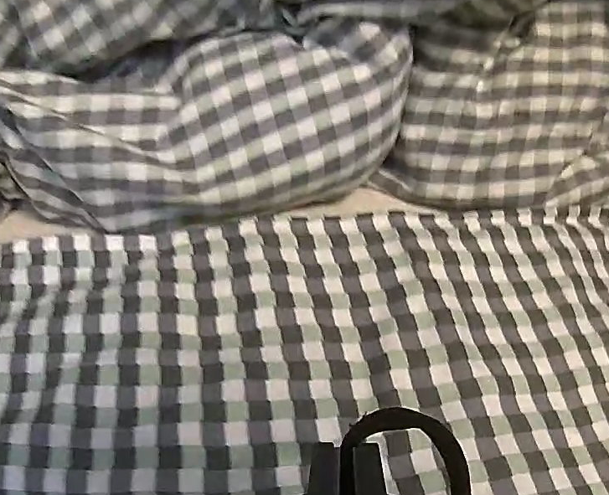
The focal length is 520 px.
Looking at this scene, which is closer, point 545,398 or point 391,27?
point 545,398

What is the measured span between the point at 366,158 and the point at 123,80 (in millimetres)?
152

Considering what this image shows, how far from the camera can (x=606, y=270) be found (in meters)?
0.283

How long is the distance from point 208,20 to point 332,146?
0.102 m

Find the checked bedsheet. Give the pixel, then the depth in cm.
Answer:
(106, 392), 20.6 cm

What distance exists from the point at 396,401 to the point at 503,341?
0.069 meters

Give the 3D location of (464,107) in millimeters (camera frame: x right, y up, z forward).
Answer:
(97, 89, 302)

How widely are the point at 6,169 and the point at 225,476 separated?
226mm

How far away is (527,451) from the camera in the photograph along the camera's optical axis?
0.192 m

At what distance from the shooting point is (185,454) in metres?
0.187

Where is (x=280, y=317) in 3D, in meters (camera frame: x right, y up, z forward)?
(-0.012, -0.033, 0.244)

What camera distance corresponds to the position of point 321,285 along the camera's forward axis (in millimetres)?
263

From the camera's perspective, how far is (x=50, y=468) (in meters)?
0.176

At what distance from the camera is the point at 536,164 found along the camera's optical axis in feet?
1.001

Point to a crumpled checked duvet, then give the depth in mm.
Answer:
(234, 7), 264 mm

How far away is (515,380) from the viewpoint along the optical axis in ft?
0.725

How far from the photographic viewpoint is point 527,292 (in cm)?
26.5

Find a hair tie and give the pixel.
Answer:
(449, 465)

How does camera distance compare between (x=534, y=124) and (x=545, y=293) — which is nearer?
(x=545, y=293)
